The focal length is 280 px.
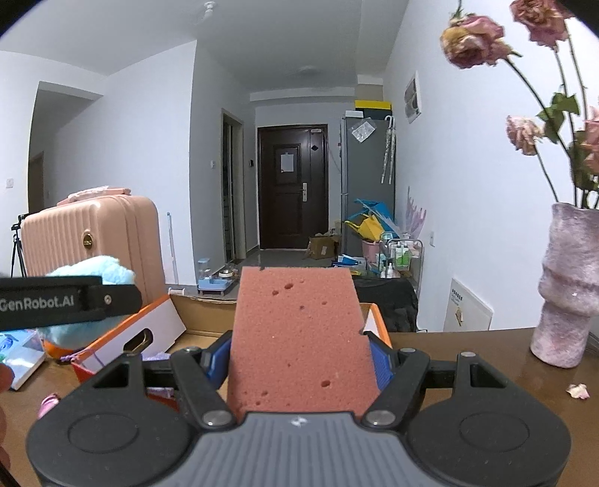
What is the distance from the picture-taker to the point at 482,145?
0.865m

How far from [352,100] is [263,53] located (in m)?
1.834

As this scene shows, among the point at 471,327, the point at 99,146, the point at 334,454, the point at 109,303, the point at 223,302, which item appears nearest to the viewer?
the point at 334,454

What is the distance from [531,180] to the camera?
0.589 metres

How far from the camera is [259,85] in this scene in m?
3.612

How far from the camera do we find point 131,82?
2170mm

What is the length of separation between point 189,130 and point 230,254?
5.945 ft

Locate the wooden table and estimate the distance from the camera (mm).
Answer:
(468, 345), 381 mm

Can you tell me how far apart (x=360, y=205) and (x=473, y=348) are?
2404 mm

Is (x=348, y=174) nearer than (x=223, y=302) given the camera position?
No

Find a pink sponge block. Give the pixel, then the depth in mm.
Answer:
(300, 337), 125 mm

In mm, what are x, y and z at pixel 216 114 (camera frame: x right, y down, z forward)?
(-996, -1857, 2834)

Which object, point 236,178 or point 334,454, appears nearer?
point 334,454

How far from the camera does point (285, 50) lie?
2509mm

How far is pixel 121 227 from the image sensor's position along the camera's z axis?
344 millimetres

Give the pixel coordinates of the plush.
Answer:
[94, 274]

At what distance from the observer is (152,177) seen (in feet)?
8.047

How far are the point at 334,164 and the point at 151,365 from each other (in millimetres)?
4648

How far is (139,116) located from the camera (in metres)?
2.276

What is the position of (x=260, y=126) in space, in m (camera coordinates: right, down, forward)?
(-0.673, -2.423, 4.222)
